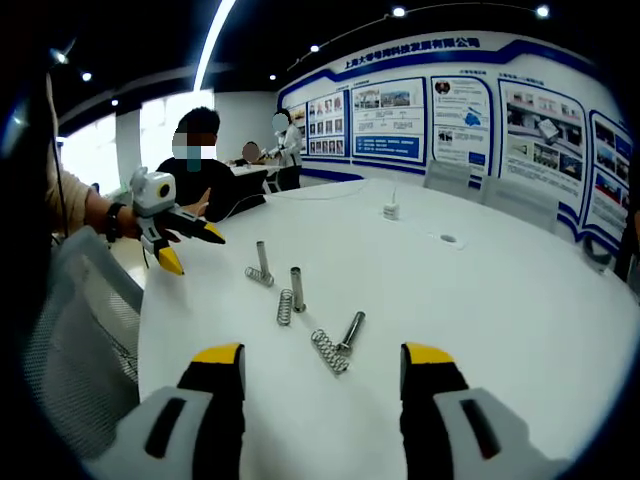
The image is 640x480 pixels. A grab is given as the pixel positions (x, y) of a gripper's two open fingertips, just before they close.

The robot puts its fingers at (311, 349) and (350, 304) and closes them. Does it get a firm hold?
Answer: No

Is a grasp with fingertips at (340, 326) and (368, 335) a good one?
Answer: Yes

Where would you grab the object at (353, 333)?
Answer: [[335, 360], [368, 310]]

